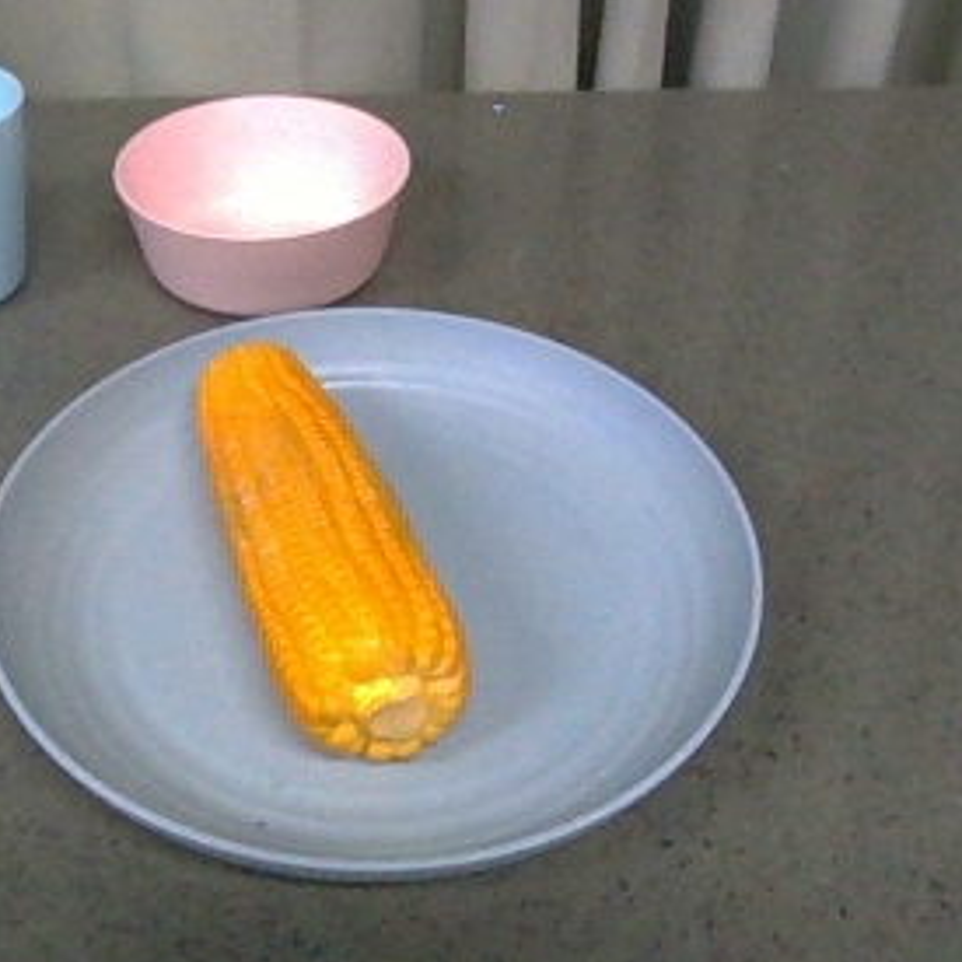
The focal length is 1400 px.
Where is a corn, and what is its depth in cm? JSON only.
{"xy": [351, 610], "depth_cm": 35.4}
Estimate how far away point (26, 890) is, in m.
0.343
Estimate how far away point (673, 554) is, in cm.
42.0
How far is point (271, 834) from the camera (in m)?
0.348
